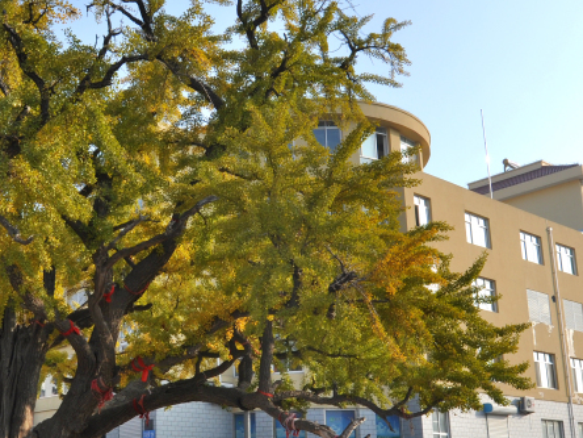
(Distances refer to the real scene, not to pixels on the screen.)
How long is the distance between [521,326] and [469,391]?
2549 mm

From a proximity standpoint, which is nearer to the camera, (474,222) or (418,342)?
(418,342)

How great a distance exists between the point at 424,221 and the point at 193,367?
677 inches

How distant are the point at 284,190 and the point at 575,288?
112 ft

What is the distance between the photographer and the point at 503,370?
43.4 ft

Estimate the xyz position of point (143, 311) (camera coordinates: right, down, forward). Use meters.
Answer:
(-2.68, 1.66, 14.69)

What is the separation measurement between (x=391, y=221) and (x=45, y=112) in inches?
208

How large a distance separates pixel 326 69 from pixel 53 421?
7397 millimetres

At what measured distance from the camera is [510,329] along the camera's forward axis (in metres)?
14.1

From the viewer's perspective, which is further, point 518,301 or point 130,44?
point 518,301

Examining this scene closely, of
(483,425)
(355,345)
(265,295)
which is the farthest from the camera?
(483,425)

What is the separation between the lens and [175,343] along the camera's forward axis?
47.4ft

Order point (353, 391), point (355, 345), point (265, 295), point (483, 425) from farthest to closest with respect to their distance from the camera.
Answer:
point (483, 425), point (353, 391), point (355, 345), point (265, 295)

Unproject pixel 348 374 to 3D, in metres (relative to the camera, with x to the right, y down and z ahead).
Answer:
(0.87, 2.44, 13.16)

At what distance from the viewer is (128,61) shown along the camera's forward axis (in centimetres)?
1225

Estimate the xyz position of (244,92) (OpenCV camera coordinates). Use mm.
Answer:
(-722, -1882, 12482)

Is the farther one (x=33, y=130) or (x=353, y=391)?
(x=353, y=391)

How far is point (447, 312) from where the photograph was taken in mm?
12470

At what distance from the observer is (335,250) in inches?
386

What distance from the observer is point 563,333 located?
127 ft

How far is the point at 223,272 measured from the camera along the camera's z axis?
1303 centimetres

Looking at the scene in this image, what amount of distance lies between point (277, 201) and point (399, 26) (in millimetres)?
4949

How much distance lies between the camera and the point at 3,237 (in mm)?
11019
